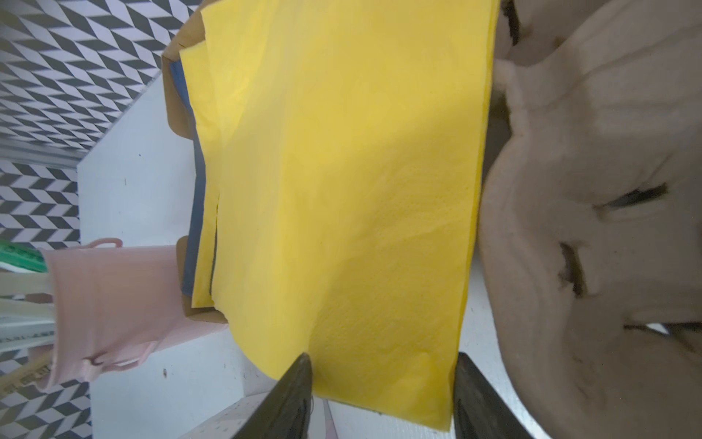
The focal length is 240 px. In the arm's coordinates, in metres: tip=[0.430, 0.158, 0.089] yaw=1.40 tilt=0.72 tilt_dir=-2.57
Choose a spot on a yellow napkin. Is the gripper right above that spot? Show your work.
Yellow napkin: at (342, 190)
Where the gripper would land: (369, 370)
Error right in the picture ≈ -0.008 m
Error up in the picture ≈ 0.066 m
Picture right, in the arm's axes = (cos(yaw), sin(yaw)) = (cos(1.40), sin(1.40)) = (0.170, 0.985)
Picture up, in the arm's axes = (-sin(yaw), cos(yaw)) = (-0.985, 0.170)
Move = error right · picture right + error up · picture up = -0.008 · (0.170, 0.985) + 0.066 · (-0.985, 0.170) = (-0.066, 0.003) m
Goal = tip + move = (0.430, 0.158) + (-0.066, 0.003) = (0.364, 0.161) m
Distance to move = √((-0.066)² + 0.003²) = 0.066 m
Lined up (within 0.02 m)? 0.066 ≥ 0.02, so no
